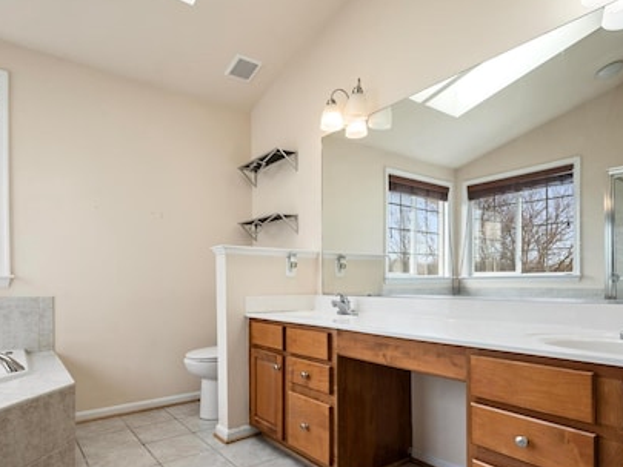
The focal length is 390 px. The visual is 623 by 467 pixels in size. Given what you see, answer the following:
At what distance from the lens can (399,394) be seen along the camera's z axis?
202 centimetres

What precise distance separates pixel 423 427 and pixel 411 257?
91 cm

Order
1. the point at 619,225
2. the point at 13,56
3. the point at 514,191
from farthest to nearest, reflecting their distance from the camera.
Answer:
the point at 13,56
the point at 514,191
the point at 619,225

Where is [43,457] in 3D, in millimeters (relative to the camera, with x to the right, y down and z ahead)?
(-1156, 967, 1512)

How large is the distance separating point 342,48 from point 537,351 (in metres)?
2.21

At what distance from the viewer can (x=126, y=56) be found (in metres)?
2.75

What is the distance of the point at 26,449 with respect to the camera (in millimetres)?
1440

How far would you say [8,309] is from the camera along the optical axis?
7.50 ft

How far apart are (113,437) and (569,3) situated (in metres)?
3.16

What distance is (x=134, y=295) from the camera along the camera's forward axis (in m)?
2.78

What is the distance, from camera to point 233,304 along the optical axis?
2.33 m

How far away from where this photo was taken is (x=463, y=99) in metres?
1.98

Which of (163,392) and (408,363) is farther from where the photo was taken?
(163,392)

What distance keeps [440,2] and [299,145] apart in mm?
1219

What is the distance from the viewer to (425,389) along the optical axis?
2.03 meters

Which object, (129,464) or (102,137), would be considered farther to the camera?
(102,137)

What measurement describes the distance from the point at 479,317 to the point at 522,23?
1.27 meters

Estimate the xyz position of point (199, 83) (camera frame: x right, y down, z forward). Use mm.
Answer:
(-897, -1161, 3117)

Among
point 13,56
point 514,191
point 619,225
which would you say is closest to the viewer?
point 619,225

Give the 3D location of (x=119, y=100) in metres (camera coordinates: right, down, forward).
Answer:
(-1.43, -0.97, 2.87)

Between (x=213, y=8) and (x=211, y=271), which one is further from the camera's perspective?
(x=211, y=271)

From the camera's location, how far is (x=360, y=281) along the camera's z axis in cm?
242

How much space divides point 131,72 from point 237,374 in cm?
230
